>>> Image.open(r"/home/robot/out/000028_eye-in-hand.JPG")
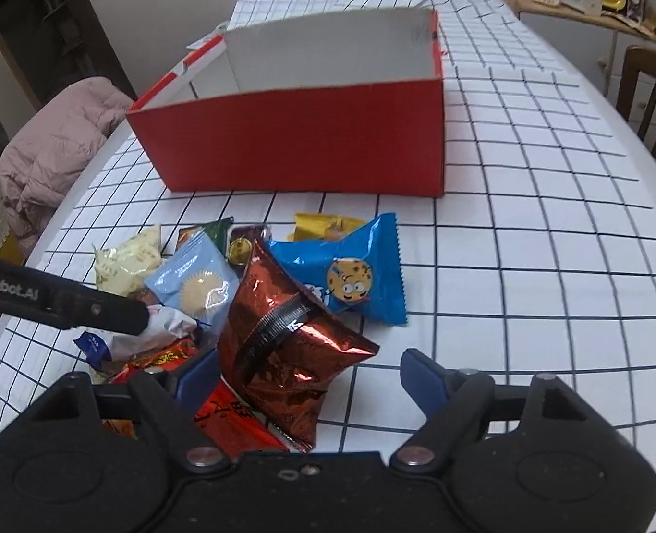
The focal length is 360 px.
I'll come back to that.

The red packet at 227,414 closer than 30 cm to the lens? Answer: Yep.
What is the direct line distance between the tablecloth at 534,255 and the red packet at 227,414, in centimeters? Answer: 22.9
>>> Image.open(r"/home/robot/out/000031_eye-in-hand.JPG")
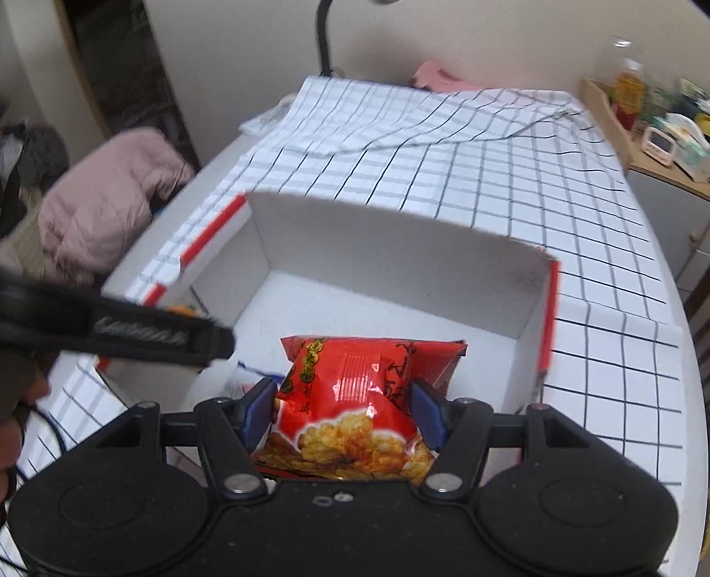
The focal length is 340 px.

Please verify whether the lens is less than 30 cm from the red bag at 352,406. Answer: Yep.
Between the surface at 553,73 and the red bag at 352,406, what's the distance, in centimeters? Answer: 92.6
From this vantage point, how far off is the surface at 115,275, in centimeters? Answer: 41.6
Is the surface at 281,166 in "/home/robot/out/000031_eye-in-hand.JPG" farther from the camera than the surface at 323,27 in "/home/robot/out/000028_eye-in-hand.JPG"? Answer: Yep.
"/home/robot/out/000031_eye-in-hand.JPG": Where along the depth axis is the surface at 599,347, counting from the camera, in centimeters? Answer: 27.3
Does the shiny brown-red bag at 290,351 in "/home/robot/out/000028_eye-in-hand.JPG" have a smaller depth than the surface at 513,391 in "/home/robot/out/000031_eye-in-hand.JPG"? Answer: Yep.
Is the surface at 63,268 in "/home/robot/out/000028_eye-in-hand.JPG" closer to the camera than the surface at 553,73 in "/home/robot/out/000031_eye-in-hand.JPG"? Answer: Yep.
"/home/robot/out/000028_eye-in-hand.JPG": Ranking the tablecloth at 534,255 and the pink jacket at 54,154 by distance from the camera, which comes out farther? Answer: pink jacket
